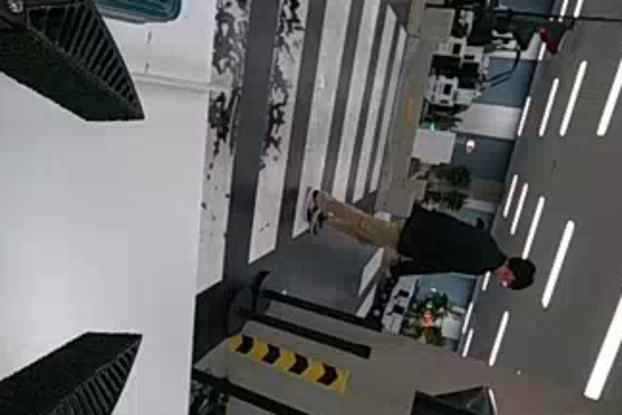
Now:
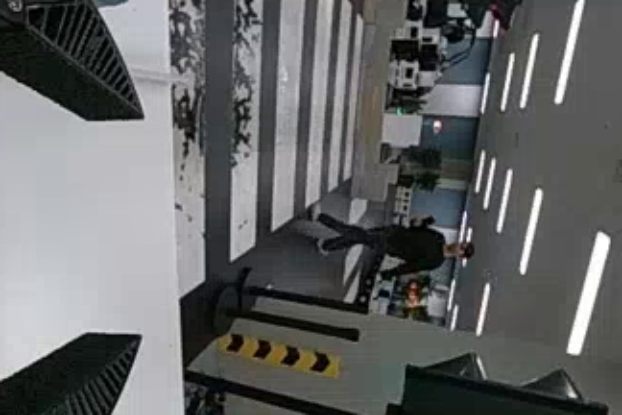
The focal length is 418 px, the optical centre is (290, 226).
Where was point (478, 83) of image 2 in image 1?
[518, 106]
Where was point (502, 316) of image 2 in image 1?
[518, 346]
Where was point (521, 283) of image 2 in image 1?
[542, 316]
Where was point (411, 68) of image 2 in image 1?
[450, 84]
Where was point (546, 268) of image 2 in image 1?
[570, 304]
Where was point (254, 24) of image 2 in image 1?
[296, 29]
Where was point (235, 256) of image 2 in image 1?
[254, 258]
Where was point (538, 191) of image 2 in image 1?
[569, 223]
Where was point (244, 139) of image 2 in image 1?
[275, 143]
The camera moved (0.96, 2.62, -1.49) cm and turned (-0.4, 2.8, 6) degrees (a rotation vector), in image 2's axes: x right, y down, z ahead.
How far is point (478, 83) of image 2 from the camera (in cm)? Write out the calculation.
Match in image 1: (518, 106)
Lens distortion: small
Corrected for the turn = (518, 106) rotated by (0.4, -2.8, -6) degrees = (479, 84)
Shift in x = 479 - 478 = 1 px, too small to triangulate
Depth ~ 1362.4 cm
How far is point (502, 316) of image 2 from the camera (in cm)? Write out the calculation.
Match in image 1: (518, 346)
Lens distortion: small
Corrected for the turn = (518, 346) rotated by (0.4, -2.8, -6) degrees = (503, 317)
Shift in x = 503 - 502 = 1 px, too small to triangulate
Depth ~ 689.3 cm
